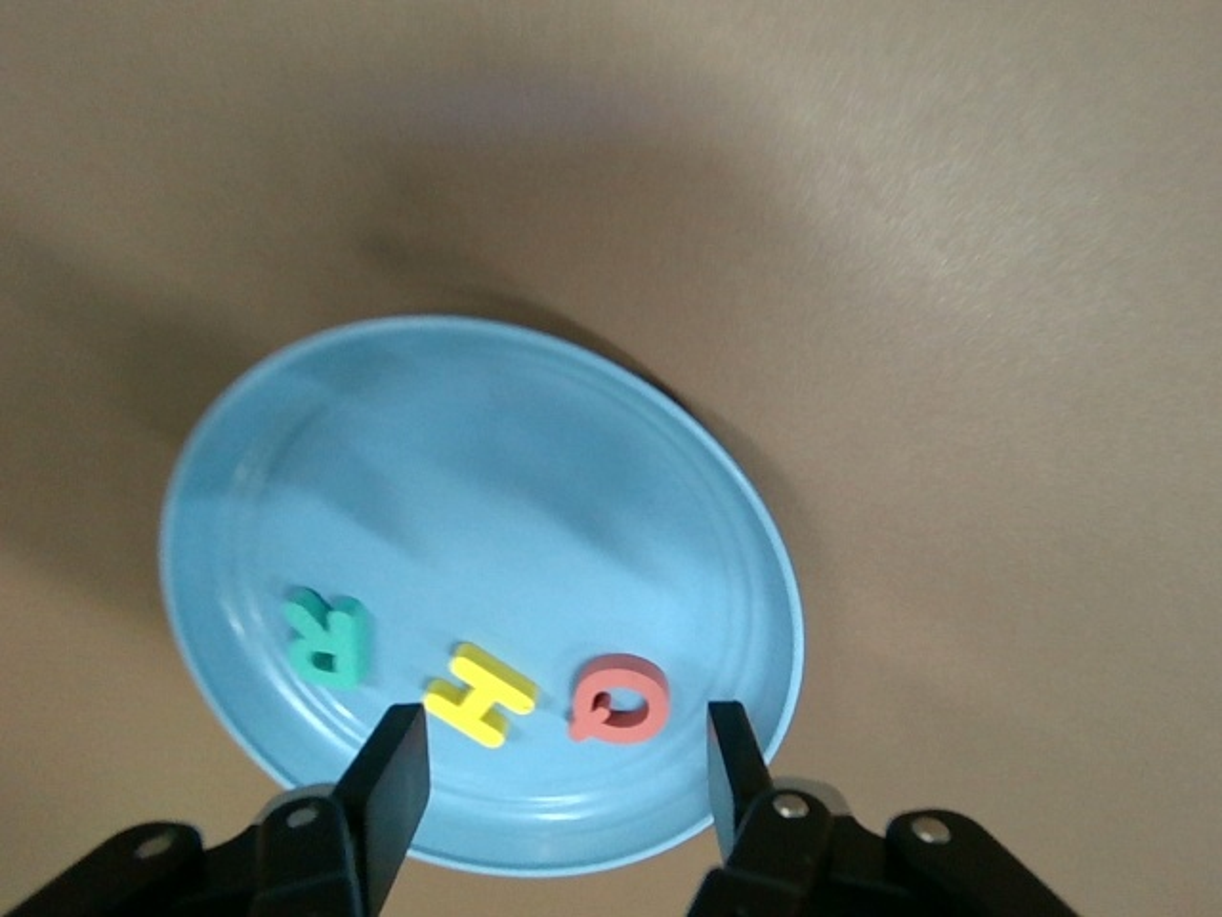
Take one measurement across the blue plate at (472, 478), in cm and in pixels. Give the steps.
Physical size ≈ 19.1 cm
Edge pixels: (196, 432), (773, 754)
Size in pixels = √((773 − 196)² + (754 − 432)²) = 661 px
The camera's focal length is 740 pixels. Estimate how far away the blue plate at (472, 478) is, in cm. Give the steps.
Distance from the camera = focal length × physical size ÷ size in pixels = 740 × 19.1 ÷ 661 = 21.4 cm
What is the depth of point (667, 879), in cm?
28.2
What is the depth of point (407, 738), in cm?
14.2
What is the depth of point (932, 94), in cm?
17.5
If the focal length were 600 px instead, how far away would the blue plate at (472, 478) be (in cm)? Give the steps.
Distance from the camera = focal length × physical size ÷ size in pixels = 600 × 19.1 ÷ 661 = 17.3 cm
